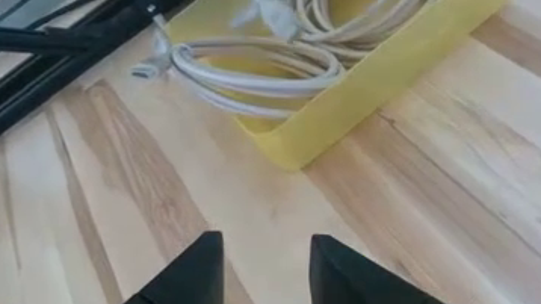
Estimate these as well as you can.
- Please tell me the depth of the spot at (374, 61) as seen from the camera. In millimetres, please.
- Roughly 362 millimetres
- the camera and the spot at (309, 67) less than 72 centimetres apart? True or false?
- True
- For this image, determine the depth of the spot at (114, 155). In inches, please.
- Roughly 19.1 inches
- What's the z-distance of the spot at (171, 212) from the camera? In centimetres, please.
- Roughly 42.0 centimetres
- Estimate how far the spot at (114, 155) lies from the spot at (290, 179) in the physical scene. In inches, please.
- Roughly 7.7 inches
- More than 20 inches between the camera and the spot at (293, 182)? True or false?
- False
